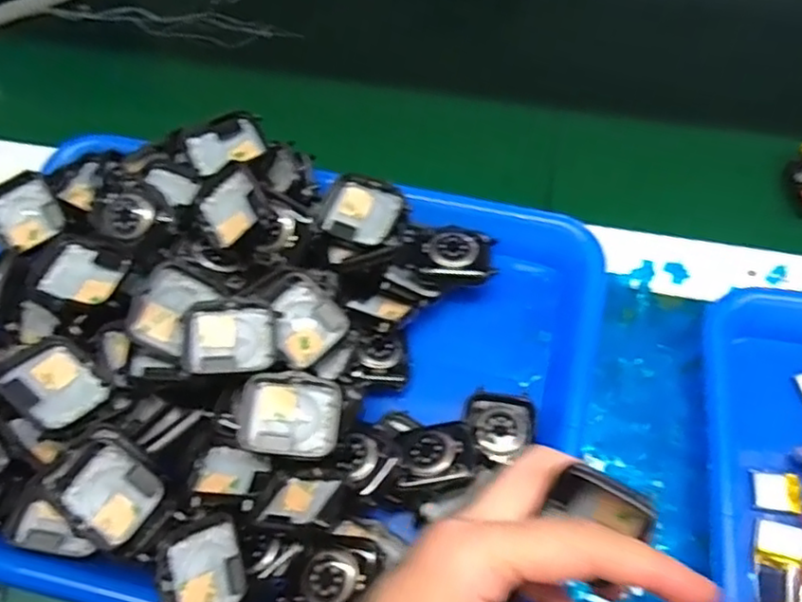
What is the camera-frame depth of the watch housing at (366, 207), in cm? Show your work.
Edge pixels: (323, 198), (400, 224)
Real size parallel to the image plane ≈ 4.3 cm
Apparent size = √((400 − 323)² + (224 − 198)²) = 81 px
Focal length ≈ 650 px
Depth = focal length × real size / apparent size = 650 × 4.3 / 81 = 34.5 cm
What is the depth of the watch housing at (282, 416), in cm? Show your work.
Edge pixels: (234, 414), (342, 414)
Real size parallel to the image plane ≈ 5.0 cm
Apparent size = 342 − 234 = 108 px
Depth = focal length × real size / apparent size = 650 × 5.0 / 108 = 30.1 cm
